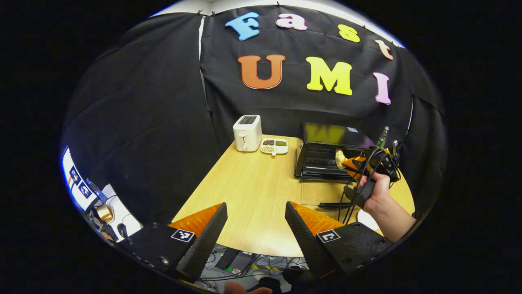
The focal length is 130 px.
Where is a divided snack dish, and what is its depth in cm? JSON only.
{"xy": [274, 146], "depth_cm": 69.0}
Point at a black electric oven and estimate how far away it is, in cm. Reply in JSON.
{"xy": [332, 141], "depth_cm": 40.0}
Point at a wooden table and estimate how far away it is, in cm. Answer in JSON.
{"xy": [253, 183], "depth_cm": 48.0}
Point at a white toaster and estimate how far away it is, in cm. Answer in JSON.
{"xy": [247, 132], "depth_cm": 59.8}
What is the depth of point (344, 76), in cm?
59.2
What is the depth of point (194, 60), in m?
0.547
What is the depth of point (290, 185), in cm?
47.0
